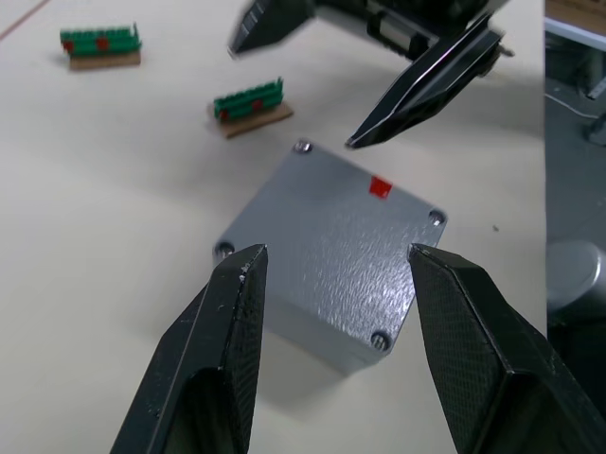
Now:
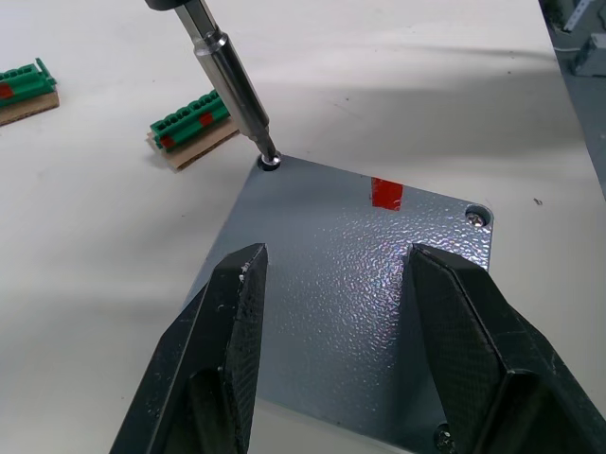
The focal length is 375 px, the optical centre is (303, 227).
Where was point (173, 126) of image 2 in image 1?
[232, 103]
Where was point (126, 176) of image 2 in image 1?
[185, 133]
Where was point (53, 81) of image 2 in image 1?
[140, 43]
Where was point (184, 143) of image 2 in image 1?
[237, 118]
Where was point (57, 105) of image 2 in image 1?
[139, 63]
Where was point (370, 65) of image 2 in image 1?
hidden
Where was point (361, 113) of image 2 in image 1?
hidden
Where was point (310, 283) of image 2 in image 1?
[320, 230]
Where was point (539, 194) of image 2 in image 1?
[502, 223]
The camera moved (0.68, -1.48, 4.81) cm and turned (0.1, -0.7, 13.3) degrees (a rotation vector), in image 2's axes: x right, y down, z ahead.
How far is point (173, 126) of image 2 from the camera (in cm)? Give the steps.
In image 1: (232, 103)
Lens distortion: small
Without the rotation = (232, 103) rotated by (-0.1, 0.7, -13.3) degrees = (210, 123)
Shift in x = 210 - 173 = 37 px
Pixels from centre = 210 - 303 = -93 px
Depth = (focal length * move right - pixels from centre * move ahead) / shift = (375 * 0.68 - (-93) * 4.81) / 37 = (255 - (-447.33)) / 37 = 702.33 / 37 = 19.0 cm
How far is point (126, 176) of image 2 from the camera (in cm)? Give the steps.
In image 1: (185, 133)
Lens distortion: small
Without the rotation = (185, 133) rotated by (-0.1, 0.7, -13.3) degrees = (172, 163)
Shift in x = 172 - 126 = 46 px
Pixels from centre = 172 - 303 = -131 px
Depth = (focal length * move right - pixels from centre * move ahead) / shift = (375 * 0.68 - (-131) * 4.81) / 46 = (255 - (-630.11)) / 46 = 885.11 / 46 = 19.2 cm
